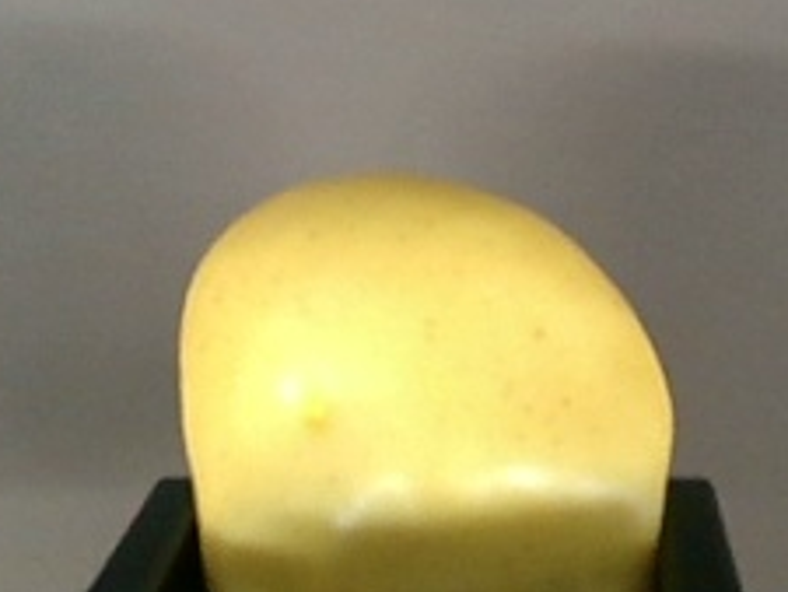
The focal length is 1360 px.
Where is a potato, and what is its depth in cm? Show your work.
Pixel: (418, 450)
Edges: (204, 548), (653, 548)
Size in the image = 653 − 204 = 449 px
Physical size ≈ 4.4 cm
Distance = focal length × physical size ÷ size in the image = 1360 × 4.4 ÷ 449 = 13.3 cm
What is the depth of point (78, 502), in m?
0.26
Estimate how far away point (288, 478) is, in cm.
12.6
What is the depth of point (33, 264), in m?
0.25
